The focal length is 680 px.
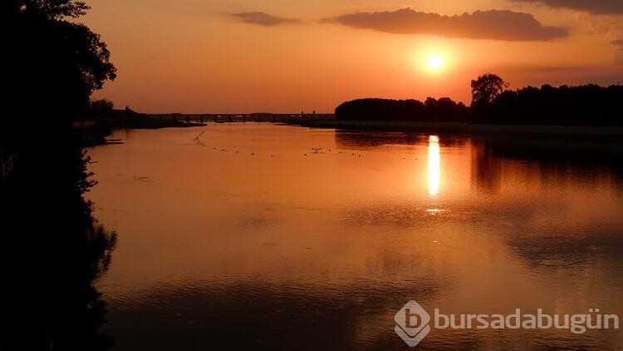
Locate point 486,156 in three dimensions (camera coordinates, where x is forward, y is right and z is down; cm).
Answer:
(5350, 1374, -147)

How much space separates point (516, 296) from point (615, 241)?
672 centimetres

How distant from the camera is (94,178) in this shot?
34156 millimetres

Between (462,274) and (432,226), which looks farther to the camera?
(432,226)

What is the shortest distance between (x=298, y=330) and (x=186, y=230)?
31.0 ft

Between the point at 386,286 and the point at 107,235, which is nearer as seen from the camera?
the point at 386,286

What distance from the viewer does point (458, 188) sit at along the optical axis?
102 ft

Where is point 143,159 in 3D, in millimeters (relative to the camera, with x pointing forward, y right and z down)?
(48781, -12051, -1160)

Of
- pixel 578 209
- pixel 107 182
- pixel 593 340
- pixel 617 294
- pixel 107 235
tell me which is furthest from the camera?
pixel 107 182

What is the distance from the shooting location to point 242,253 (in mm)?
17016

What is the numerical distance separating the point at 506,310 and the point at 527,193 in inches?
702

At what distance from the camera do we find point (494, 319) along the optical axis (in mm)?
12008

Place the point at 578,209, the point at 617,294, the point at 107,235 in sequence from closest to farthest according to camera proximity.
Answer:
the point at 617,294, the point at 107,235, the point at 578,209

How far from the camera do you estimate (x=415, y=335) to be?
11.2 m

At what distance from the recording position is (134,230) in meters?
20.0

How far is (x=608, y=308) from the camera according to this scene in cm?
1259

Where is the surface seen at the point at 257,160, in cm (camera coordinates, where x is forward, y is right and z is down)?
(4825, -386, -109)

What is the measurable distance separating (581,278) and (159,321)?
8899 millimetres

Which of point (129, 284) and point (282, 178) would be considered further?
point (282, 178)

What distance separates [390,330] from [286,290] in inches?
113

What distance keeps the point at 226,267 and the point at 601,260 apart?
887 cm

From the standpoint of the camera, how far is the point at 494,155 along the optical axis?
54.4 m

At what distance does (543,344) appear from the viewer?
35.5 ft
